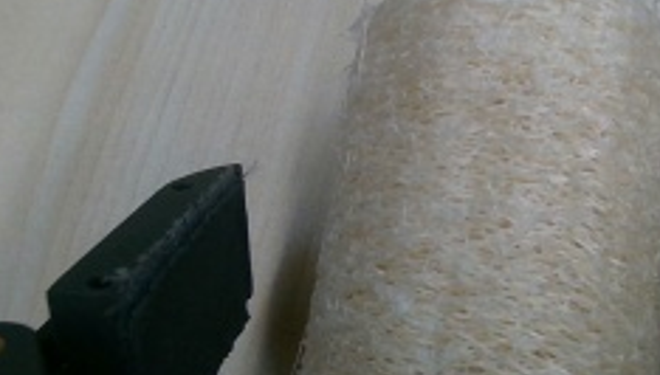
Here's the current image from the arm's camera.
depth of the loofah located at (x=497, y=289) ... 0.06 metres.
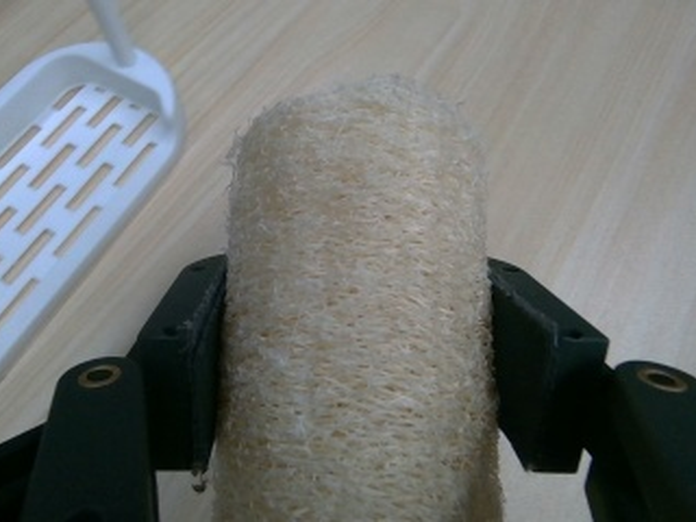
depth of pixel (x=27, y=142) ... 0.17 metres.
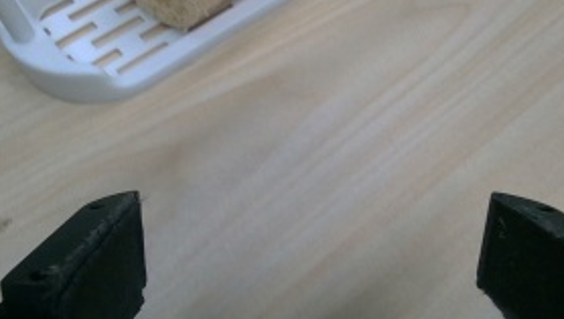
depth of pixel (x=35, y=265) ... 0.07 metres.
